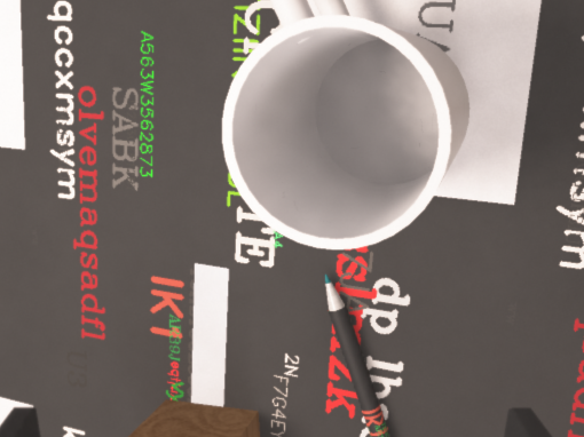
The estimated depth of the spot at pixel (334,129) from the camera is 27.7 centimetres.
The distance from the camera to the pen at (362,382) is 29.4 centimetres.
From the lens, the mug at (338,113) is about 27.6 centimetres away.
Looking through the camera, the spot at pixel (575,381) is about 27.5 centimetres away.
Relative to the camera, the spot at pixel (404,177) sits at a depth of 27.3 centimetres.
The picture puts the spot at pixel (187,280) at a depth of 31.9 centimetres.
In camera coordinates, the spot at pixel (341,332) has a depth of 29.2 centimetres.
